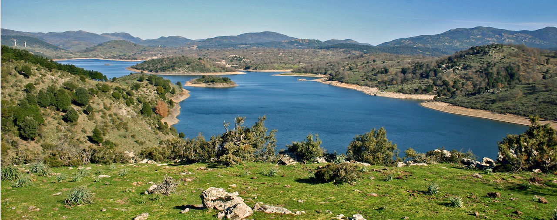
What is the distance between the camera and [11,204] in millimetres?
11859

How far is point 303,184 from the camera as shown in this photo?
16156 mm

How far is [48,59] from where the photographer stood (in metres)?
60.9

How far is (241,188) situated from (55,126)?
3501 cm

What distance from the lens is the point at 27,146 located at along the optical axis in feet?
115

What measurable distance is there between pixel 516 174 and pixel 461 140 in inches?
1818

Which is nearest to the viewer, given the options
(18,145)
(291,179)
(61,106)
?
(291,179)

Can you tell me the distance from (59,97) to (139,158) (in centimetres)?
2319

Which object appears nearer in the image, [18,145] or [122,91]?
[18,145]

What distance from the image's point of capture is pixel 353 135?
6012 cm

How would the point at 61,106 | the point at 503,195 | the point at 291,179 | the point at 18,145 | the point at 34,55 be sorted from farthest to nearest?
the point at 34,55, the point at 61,106, the point at 18,145, the point at 291,179, the point at 503,195

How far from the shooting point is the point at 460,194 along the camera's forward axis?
48.0 ft

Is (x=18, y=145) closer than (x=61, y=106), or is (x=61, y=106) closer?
(x=18, y=145)

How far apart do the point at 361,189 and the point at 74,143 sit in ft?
112

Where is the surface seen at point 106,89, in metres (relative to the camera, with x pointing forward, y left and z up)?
(55.59, 27.07, 3.19)

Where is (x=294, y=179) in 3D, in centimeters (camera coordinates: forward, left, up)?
(1727, -78, -342)

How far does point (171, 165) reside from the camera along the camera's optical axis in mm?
22578

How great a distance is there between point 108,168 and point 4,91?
1249 inches

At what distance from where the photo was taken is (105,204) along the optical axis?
12.5 m

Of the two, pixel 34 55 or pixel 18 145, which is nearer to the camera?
pixel 18 145

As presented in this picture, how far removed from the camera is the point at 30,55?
182ft

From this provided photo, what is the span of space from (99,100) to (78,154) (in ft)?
104

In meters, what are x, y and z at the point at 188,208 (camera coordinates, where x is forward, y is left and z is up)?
(11.98, 3.05, -3.35)
